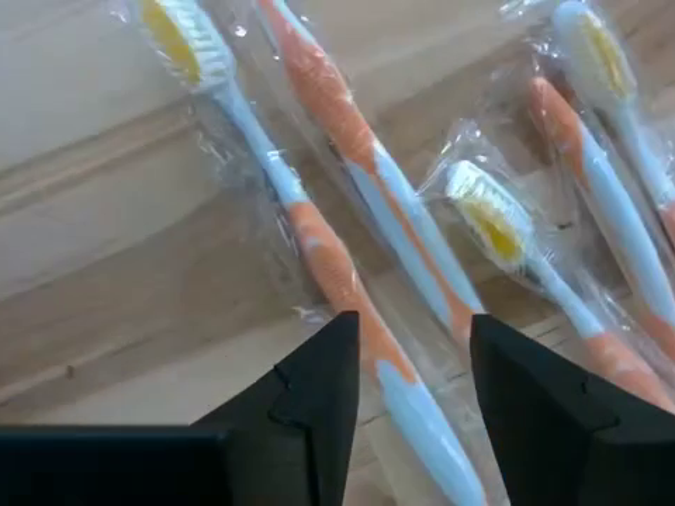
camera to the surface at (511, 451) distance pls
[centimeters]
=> Approximately 7.7 centimeters.
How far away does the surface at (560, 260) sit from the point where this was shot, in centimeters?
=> Approximately 13.5 centimeters.
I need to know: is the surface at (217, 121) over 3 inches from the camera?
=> Yep.
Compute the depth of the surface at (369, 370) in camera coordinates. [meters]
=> Approximately 0.136 meters.
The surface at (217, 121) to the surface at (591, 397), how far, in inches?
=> Approximately 4.4 inches.
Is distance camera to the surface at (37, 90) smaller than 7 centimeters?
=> Nope.
